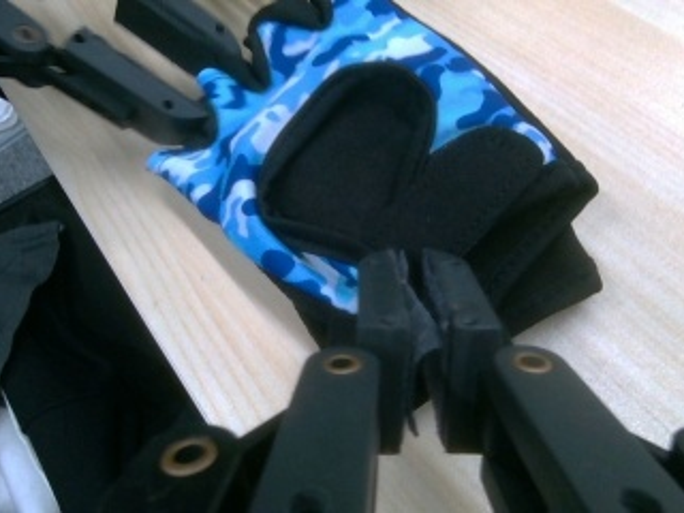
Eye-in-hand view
The distance between the lens and point (82, 150) is 7.1 in.
The nearer to the camera, of point (219, 193) and point (99, 240), is point (219, 193).
Looking at point (556, 165) and point (599, 90), the camera sits closer to point (556, 165).
The range from the camera to point (20, 28) is 5.1 in.
Seen from the camera, point (394, 471) lies at a depth of 4.5 in.
